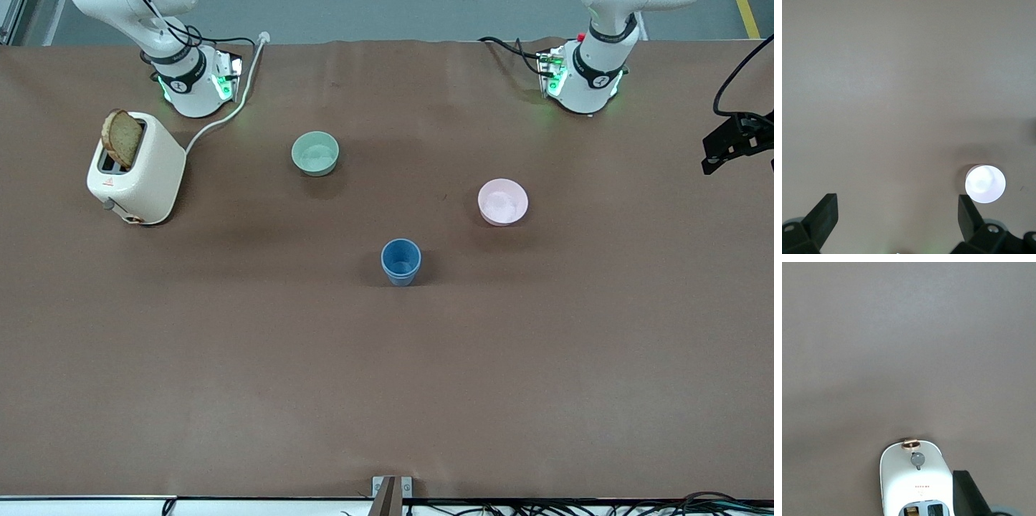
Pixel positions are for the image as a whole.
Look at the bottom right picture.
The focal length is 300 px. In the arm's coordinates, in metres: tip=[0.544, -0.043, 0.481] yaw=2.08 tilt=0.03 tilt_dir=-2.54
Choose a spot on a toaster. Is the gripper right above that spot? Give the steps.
Toaster: at (917, 491)
Where the gripper would land: (878, 376)
Gap right in the picture ≈ 0.067 m
Gap up in the picture ≈ -0.183 m
Picture right, in the arm's axes = (cos(yaw), sin(yaw)) = (cos(2.08), sin(2.08)) = (-0.487, 0.873)
Picture up, in the arm's axes = (-sin(yaw), cos(yaw)) = (-0.873, -0.487)
Move = gap right * picture right + gap up * picture up = 0.067 * (-0.487, 0.873) + (-0.183) * (-0.873, -0.487) = (0.127, 0.148) m
Target = tip + move = (0.544, -0.043) + (0.127, 0.148) = (0.671, 0.105) m
Distance to move = sqrt(0.127^2 + 0.148^2) = 0.195 m
Lined up (within 0.02 m)? 0.195 >= 0.02, so no
